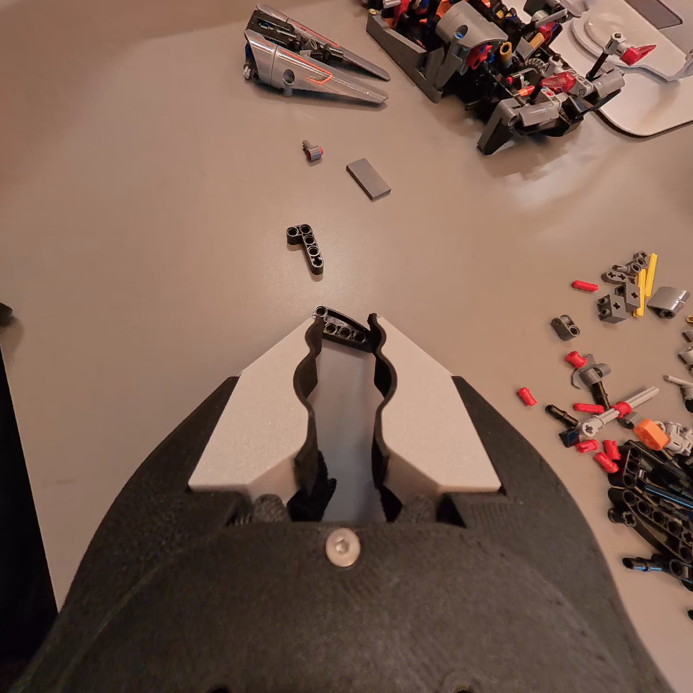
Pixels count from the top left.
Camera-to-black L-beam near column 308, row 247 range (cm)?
17.2
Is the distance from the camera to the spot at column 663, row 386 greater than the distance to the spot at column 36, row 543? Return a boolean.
True
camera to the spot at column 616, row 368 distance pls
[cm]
17.8
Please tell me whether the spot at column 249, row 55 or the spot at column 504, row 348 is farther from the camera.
spot at column 249, row 55
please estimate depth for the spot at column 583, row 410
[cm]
16.3
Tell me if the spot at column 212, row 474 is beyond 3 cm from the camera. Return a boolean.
True
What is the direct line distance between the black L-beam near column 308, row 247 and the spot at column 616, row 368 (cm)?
20.2
